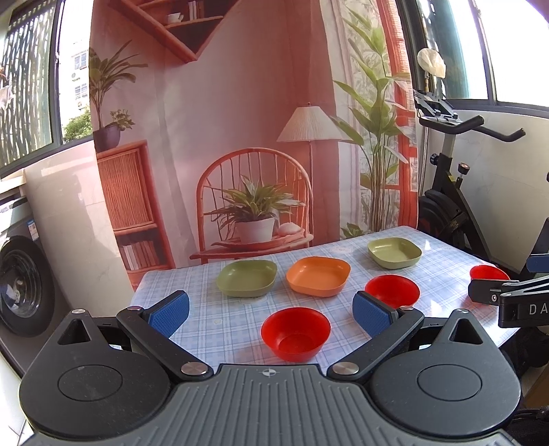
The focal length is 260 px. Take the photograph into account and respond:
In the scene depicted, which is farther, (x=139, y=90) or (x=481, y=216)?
(x=481, y=216)

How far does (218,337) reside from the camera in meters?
0.475

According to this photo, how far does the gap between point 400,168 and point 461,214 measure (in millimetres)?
338

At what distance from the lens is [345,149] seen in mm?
890

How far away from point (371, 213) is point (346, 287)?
1.738 feet

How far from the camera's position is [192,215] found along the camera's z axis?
0.872m

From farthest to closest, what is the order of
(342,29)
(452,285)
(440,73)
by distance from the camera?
(440,73), (342,29), (452,285)

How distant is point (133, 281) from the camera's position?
2.974 ft

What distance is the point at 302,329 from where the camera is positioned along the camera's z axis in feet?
1.484

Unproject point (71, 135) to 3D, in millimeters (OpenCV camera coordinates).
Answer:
(-1123, -551, 1056)

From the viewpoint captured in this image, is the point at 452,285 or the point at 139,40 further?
the point at 139,40

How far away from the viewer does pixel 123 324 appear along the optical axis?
3.11 inches

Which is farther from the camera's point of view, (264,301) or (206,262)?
(206,262)

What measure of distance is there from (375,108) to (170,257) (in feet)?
3.171

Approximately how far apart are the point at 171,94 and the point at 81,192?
2.438 ft

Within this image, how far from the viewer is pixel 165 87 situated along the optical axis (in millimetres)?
698

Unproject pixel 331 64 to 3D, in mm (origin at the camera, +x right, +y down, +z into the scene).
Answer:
(225, -604, 764)

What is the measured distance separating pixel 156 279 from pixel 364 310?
712 millimetres

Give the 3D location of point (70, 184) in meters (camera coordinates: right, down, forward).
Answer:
(-1.012, -0.242, 0.999)

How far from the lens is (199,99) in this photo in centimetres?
73.6

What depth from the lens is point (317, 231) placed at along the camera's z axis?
997mm

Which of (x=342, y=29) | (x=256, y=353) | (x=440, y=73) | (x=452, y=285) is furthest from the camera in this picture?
(x=440, y=73)

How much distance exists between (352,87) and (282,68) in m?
0.270
